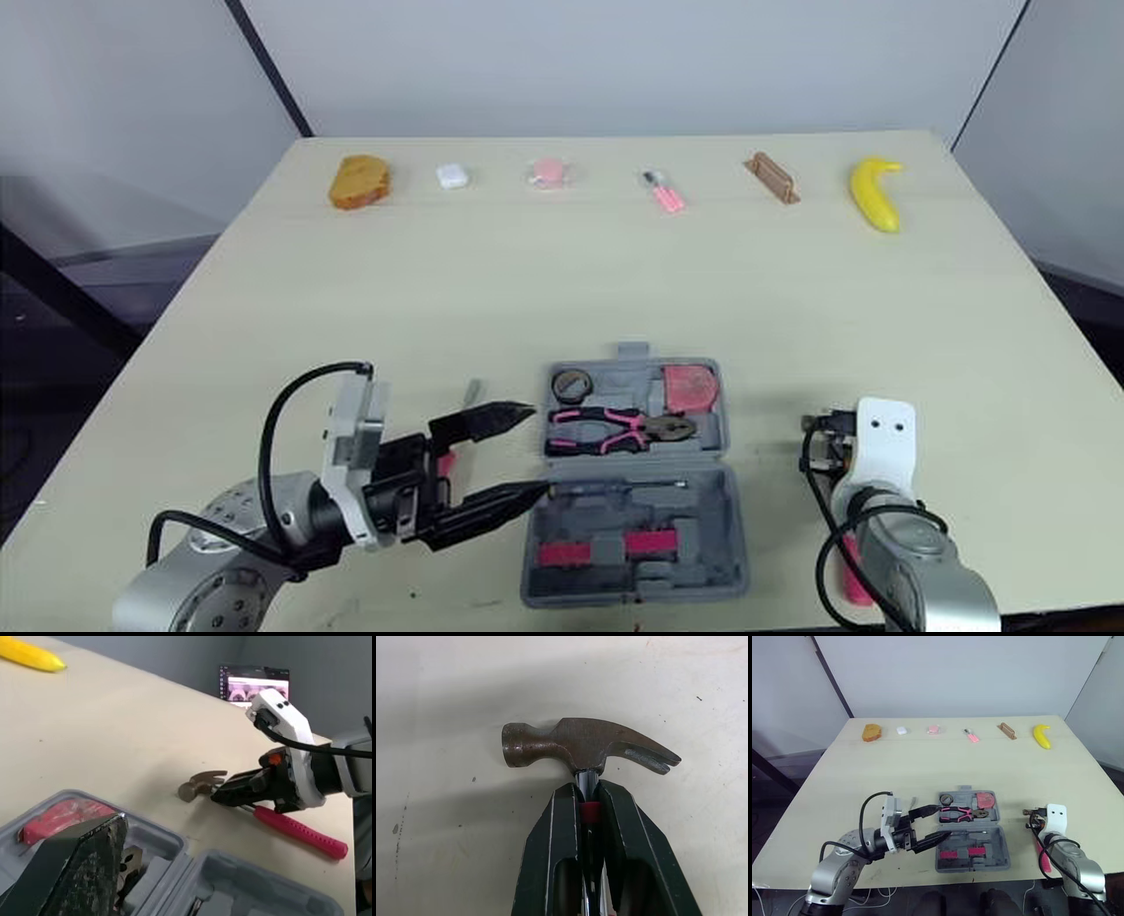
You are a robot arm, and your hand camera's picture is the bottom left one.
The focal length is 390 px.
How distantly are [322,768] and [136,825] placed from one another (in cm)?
16.4

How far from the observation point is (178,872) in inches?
10.68

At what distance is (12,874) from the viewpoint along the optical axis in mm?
254

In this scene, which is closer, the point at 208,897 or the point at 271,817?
the point at 208,897

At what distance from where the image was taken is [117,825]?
102mm

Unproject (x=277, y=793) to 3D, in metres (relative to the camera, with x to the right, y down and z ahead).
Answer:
(0.086, 0.017, 0.355)

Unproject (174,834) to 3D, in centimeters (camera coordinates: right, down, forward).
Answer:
(-0.8, 4.6, 30.4)

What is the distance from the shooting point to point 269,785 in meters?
0.36

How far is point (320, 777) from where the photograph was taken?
0.33 m

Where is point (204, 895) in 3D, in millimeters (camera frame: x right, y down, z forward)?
(13, 83, 266)

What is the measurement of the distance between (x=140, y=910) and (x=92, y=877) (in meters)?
0.17

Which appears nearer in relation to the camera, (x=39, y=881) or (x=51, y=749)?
(x=39, y=881)

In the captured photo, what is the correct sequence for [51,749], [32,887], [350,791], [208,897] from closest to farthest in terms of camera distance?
[32,887] < [208,897] < [350,791] < [51,749]

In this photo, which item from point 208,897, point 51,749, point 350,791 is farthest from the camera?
point 51,749

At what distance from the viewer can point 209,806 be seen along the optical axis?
392mm

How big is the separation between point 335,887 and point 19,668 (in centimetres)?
54.9

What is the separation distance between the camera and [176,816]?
0.36m

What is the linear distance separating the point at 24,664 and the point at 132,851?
44.9 cm

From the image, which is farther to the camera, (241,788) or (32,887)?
(241,788)

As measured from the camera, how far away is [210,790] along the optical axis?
41.0 cm

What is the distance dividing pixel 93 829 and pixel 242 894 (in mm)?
215

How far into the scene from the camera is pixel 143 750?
46.6 centimetres

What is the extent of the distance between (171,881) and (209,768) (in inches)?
8.60
